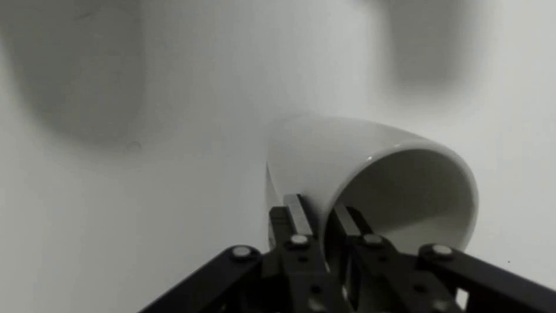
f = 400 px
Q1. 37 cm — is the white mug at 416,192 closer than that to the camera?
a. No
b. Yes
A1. b

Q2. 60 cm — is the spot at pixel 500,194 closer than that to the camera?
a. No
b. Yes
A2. b

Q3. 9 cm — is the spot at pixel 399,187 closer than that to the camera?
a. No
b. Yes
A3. a

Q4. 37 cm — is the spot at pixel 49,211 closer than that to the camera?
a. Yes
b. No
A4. a

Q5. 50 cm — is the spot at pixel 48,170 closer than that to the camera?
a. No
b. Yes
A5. b

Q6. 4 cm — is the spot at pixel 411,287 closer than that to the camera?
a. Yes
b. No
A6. b

